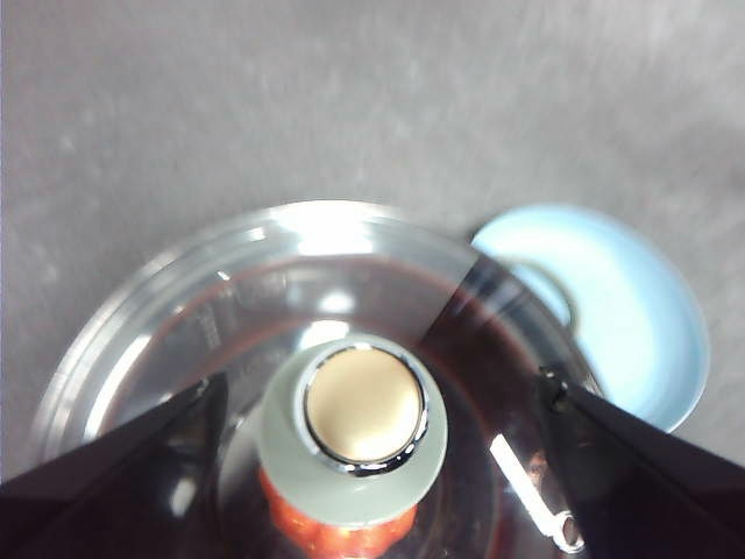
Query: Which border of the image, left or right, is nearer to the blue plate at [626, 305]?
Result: right
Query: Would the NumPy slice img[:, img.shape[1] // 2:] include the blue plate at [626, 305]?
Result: yes
